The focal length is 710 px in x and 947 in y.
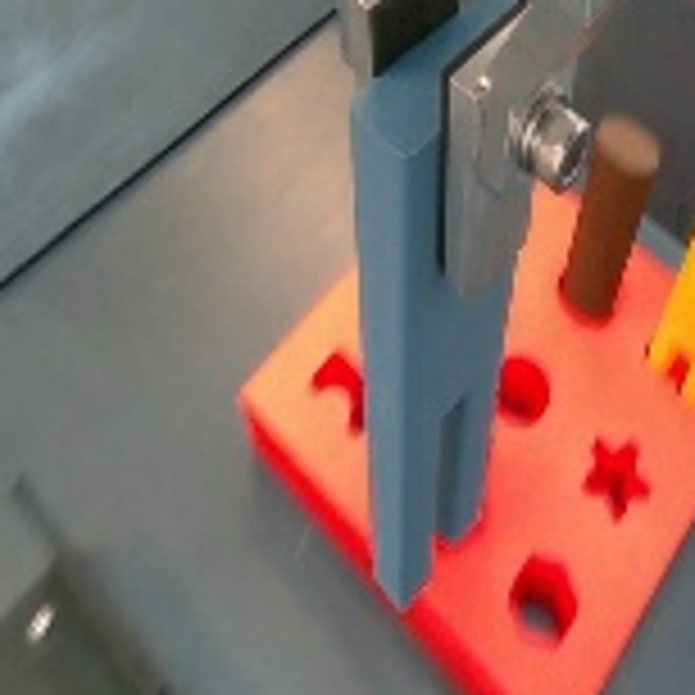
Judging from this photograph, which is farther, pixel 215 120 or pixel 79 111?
pixel 215 120

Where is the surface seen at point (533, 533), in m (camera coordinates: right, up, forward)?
(0.101, -0.075, 0.375)

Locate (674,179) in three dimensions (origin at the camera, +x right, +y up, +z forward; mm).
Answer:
(240, 93, 500)

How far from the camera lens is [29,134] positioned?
0.534 m

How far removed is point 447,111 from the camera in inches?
4.92

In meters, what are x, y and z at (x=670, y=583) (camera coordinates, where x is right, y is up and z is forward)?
(0.193, -0.106, 0.408)

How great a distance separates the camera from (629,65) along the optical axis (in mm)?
494

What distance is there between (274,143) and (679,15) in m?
0.309

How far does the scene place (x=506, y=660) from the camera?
0.348m

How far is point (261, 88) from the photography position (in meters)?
0.607

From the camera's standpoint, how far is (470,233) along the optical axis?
13.4 cm

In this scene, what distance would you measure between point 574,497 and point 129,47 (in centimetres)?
41.9

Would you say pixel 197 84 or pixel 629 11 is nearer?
pixel 629 11

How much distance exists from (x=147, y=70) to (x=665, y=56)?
1.274 ft

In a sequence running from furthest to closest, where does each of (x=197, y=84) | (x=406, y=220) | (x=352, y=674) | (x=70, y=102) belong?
(x=197, y=84) > (x=70, y=102) > (x=352, y=674) > (x=406, y=220)

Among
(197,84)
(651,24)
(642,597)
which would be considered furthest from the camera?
(197,84)

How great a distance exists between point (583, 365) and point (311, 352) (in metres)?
0.165

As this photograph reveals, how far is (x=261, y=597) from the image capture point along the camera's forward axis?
1.387 feet

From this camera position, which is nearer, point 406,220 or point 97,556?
point 406,220

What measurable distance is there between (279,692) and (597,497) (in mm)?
195

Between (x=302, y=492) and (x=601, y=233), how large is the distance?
8.30 inches

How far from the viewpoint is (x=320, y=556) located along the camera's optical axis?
16.97 inches

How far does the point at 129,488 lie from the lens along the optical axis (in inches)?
18.07
